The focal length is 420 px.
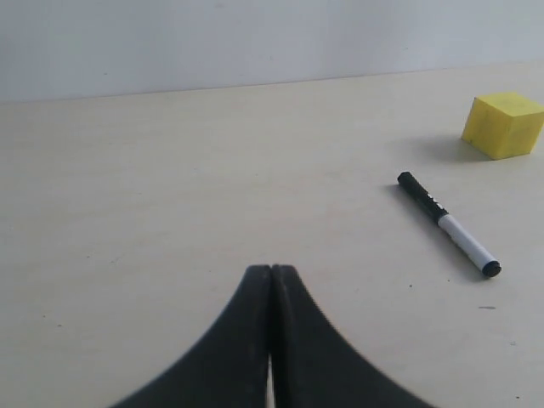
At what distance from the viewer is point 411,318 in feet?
1.044

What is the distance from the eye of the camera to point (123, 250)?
36.8 centimetres

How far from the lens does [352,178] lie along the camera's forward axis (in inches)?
18.55

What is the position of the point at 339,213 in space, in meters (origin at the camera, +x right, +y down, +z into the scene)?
(0.069, 0.029, 0.418)

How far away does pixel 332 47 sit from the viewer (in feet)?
2.274

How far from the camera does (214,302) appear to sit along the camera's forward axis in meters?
0.326

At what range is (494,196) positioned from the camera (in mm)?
453

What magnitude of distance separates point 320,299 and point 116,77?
0.474 meters

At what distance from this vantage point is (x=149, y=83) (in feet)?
2.121

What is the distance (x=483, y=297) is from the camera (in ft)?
1.105

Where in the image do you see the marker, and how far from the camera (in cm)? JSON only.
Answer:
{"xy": [449, 224], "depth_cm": 39.5}

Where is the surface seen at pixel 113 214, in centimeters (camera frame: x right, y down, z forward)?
(-15.2, 2.9, 40.8)

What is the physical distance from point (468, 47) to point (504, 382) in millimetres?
653

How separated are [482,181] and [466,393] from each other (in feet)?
0.889

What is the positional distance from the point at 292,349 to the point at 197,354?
17mm

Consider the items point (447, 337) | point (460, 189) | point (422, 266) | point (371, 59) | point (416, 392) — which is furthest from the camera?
point (371, 59)

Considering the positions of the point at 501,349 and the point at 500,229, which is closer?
the point at 501,349

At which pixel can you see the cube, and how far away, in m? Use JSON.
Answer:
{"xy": [504, 124], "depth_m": 0.502}

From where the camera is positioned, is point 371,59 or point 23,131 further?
point 371,59
